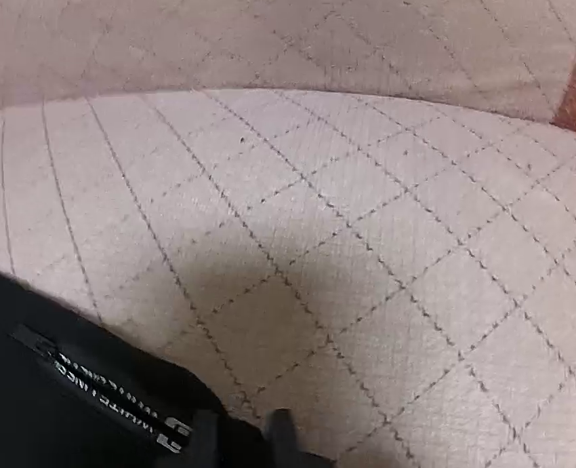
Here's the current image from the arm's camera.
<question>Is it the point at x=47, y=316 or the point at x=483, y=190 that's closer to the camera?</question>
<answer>The point at x=47, y=316</answer>
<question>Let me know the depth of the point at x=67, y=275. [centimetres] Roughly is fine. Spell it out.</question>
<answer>Sixteen centimetres</answer>
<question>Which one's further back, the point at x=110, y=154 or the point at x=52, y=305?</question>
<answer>The point at x=110, y=154</answer>
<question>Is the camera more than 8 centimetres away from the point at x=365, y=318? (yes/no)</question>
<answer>Yes</answer>
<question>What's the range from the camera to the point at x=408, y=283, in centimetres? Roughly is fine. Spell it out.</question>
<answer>Fifteen centimetres</answer>
